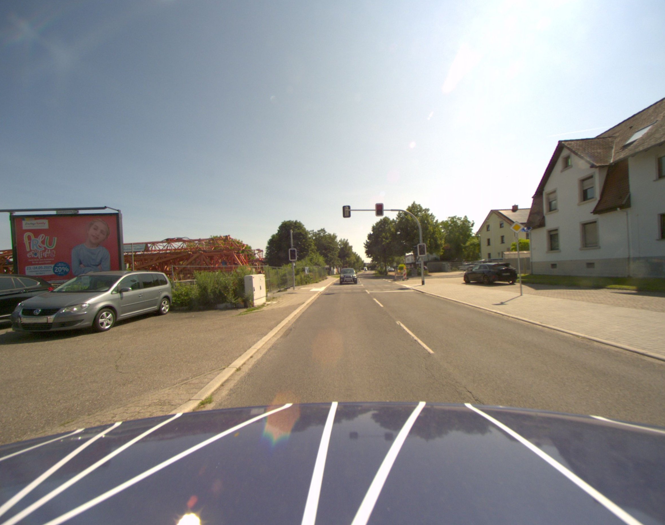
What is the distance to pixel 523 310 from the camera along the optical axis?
353 inches

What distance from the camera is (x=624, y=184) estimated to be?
15047 millimetres

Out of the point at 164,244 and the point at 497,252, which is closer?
the point at 164,244

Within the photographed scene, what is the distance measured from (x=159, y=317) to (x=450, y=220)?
222 feet

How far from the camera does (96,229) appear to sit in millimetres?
10539

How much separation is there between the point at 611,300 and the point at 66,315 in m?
17.6

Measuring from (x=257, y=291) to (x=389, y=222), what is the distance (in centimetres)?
4375

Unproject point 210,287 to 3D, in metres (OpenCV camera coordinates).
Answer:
(-5.05, 1.05, 10.76)

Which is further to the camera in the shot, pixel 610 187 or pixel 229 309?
pixel 610 187

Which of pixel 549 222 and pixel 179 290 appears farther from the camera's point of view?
pixel 549 222

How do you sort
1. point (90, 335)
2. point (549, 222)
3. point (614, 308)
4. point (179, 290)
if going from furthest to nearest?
point (549, 222) > point (179, 290) > point (614, 308) > point (90, 335)

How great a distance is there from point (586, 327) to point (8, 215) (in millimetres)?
18946

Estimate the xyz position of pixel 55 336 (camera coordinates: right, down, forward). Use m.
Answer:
(-6.47, 1.75, 6.08)

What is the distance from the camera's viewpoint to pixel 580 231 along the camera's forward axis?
17.7 metres

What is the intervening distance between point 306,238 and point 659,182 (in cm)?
5971

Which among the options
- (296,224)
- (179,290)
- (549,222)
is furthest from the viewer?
(296,224)

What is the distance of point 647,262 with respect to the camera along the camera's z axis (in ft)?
44.3

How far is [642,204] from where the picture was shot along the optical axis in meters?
13.8

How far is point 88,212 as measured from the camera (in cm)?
1000

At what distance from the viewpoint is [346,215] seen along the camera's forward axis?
22.1m

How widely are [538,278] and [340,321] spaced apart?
20.8m

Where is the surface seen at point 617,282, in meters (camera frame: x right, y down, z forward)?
(16.06, 1.14, 14.36)

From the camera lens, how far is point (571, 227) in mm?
18515
